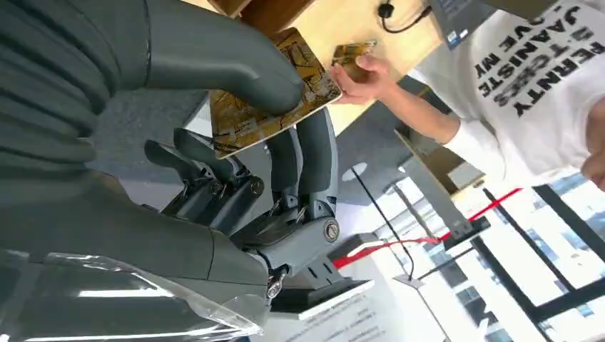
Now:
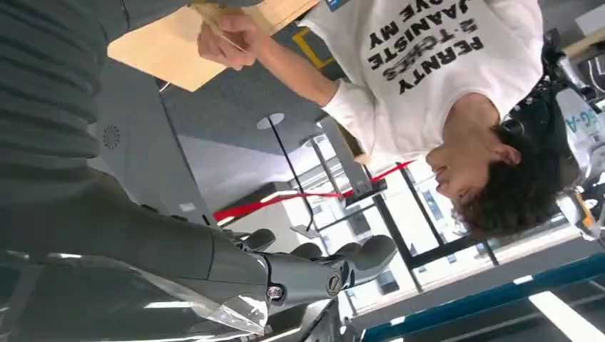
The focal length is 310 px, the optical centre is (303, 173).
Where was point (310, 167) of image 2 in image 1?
[398, 213]
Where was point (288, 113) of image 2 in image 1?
[370, 162]
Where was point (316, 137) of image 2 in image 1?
[399, 183]
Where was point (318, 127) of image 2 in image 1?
[400, 171]
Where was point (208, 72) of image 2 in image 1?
[343, 124]
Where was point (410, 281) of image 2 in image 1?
[539, 338]
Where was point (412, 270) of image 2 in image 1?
[539, 325]
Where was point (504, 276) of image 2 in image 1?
out of view
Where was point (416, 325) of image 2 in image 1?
out of view
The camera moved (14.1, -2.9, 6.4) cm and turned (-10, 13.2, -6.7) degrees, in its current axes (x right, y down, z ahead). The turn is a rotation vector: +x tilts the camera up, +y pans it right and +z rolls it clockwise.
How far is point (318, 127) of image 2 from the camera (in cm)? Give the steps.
In image 1: (400, 171)
Lens distortion: small
Without the rotation = (400, 171) rotated by (10, -13.2, 6.7) degrees = (329, 124)
Parallax in x = 329 - 318 = 11 px
Pixels from centre = 329 - 303 = 26 px
Depth = (focal length * move right - pixels from centre * move ahead) / parallax = (310 * 14.1 - 26 * 6.4) / 11 = (4371 - 166.4) / 11 = 4204.6 / 11 = 382.2 cm
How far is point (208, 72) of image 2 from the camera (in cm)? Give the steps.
In image 1: (343, 124)
Lens distortion: small
Without the rotation = (343, 124) rotated by (10, -13.2, 6.7) degrees = (280, 68)
Parallax in x = 280 - 208 = 72 px
Pixels from centre = 280 - 303 = -23 px
Depth = (focal length * move right - pixels from centre * move ahead) / parallax = (310 * 14.1 - (-23) * 6.4) / 72 = (4371 - (-147.2)) / 72 = 4518.2 / 72 = 62.8 cm
